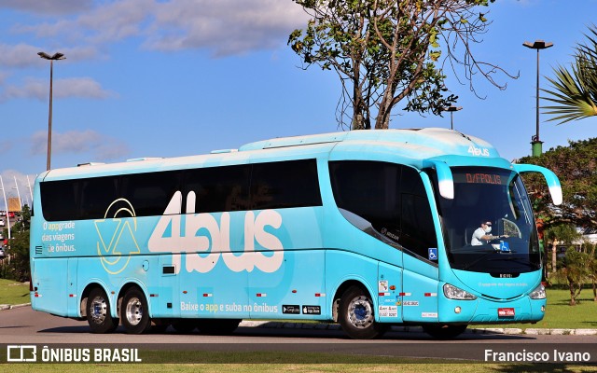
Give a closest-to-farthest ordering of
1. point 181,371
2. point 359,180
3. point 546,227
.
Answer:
point 181,371 → point 359,180 → point 546,227

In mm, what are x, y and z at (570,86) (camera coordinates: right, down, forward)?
(2754, -1016, 10742)

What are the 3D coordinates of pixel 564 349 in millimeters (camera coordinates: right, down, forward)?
(4163, 2545, 16578)

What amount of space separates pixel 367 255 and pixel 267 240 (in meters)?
2.70

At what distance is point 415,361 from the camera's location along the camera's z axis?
14.2 metres

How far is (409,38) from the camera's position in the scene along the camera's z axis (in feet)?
91.0

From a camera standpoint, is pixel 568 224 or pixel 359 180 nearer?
pixel 359 180

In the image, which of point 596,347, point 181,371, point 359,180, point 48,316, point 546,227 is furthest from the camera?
point 546,227

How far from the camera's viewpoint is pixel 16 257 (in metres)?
72.6

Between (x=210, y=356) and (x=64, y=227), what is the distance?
11.8 meters

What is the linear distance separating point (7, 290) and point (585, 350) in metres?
42.0

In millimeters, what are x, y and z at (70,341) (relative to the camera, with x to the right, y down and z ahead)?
(-4429, 3016, 20594)

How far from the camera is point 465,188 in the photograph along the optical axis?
19969 mm

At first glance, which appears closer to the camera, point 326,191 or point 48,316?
point 326,191

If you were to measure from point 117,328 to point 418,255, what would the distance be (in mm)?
10882

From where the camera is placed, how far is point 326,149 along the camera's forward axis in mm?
21734

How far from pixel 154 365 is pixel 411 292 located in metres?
7.06

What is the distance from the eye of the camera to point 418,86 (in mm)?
28703

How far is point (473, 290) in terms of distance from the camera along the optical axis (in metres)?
19.5

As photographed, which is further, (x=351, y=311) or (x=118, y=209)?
(x=118, y=209)

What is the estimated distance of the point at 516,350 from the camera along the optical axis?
53.6 feet

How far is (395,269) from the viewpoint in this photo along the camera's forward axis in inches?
792

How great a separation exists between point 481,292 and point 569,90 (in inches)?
365
